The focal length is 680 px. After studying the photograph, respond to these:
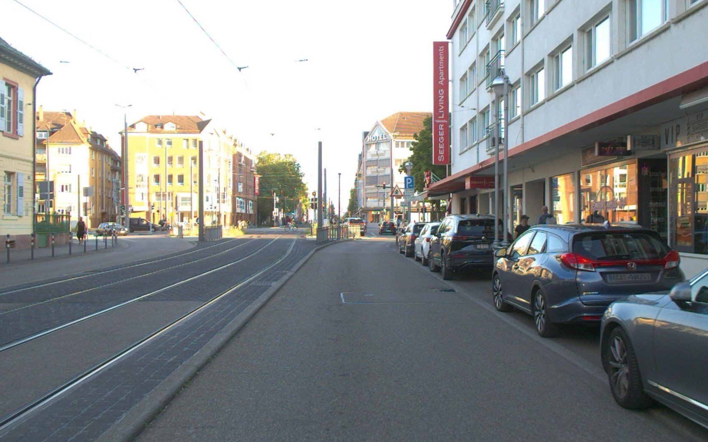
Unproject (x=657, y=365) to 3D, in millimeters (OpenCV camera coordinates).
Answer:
(2342, 1065, 5215)

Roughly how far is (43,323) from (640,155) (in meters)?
12.9

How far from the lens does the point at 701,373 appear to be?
4531 millimetres

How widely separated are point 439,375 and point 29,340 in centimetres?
506

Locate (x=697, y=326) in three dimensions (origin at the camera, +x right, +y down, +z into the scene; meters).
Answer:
(2.35, 0.69, 4.61)

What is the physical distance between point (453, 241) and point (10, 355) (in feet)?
37.7

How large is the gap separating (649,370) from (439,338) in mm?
3897

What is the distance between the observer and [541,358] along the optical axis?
25.6ft

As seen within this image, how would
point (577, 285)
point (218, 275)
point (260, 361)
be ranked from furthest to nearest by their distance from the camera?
1. point (218, 275)
2. point (577, 285)
3. point (260, 361)

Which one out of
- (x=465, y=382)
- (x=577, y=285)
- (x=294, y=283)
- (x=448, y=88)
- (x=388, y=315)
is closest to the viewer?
(x=465, y=382)

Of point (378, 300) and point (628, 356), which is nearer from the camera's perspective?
point (628, 356)

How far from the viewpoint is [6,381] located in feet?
20.3

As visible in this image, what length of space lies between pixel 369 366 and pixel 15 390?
3.34m

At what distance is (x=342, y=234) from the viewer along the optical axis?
4933 centimetres

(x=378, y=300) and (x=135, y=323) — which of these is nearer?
(x=135, y=323)

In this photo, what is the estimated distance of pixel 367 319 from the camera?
35.3ft

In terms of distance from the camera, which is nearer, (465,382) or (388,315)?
(465,382)

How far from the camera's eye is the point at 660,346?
16.7ft

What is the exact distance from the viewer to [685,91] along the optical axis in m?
10.7

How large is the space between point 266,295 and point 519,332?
5.50 m

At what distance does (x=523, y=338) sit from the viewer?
30.0ft

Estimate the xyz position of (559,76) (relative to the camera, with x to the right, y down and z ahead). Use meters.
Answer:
(6.91, -4.65, 22.77)

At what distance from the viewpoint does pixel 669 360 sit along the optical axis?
4998 mm
